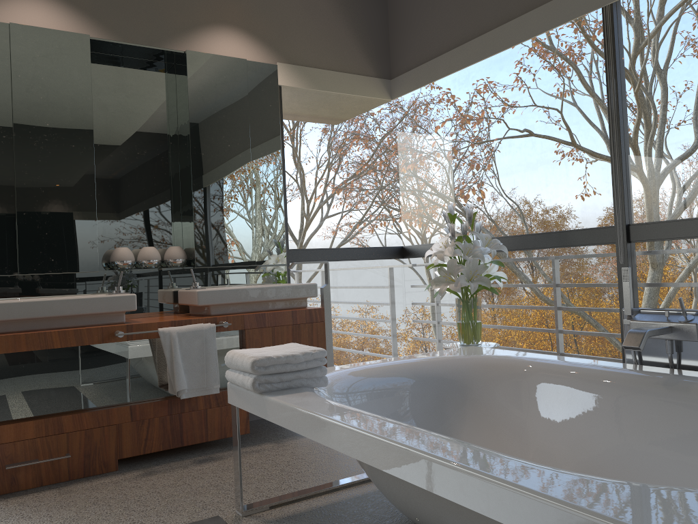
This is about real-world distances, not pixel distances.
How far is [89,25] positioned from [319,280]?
3725 millimetres

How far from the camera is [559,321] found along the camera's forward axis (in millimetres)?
6933

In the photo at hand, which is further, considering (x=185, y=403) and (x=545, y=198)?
(x=545, y=198)

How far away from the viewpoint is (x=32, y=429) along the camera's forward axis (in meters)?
2.76

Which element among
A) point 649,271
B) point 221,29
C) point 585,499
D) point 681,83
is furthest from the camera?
point 649,271

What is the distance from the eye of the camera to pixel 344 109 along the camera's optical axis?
10.5m

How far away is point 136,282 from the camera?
3485mm

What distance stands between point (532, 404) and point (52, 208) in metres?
2.62

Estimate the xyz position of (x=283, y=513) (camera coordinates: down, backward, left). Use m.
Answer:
(0.99, -2.33, 0.25)

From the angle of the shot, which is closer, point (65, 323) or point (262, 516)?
point (262, 516)

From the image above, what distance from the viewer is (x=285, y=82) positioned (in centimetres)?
406

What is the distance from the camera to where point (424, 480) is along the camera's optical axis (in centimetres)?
136

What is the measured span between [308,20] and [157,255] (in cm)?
194

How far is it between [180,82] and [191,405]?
1.99 m

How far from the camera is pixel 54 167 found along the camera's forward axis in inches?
129

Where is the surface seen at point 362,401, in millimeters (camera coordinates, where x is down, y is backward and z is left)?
(594, -2468, -54)

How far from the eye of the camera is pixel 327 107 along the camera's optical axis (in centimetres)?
1046

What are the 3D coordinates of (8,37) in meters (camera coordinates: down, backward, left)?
(-1.15, -3.19, 1.80)

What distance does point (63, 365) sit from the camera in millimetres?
2885

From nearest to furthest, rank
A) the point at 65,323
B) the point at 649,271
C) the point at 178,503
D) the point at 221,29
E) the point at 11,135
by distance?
1. the point at 178,503
2. the point at 65,323
3. the point at 11,135
4. the point at 221,29
5. the point at 649,271

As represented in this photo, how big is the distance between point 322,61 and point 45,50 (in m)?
1.77

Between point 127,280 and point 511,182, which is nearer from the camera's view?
point 127,280

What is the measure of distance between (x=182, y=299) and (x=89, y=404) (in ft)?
2.55
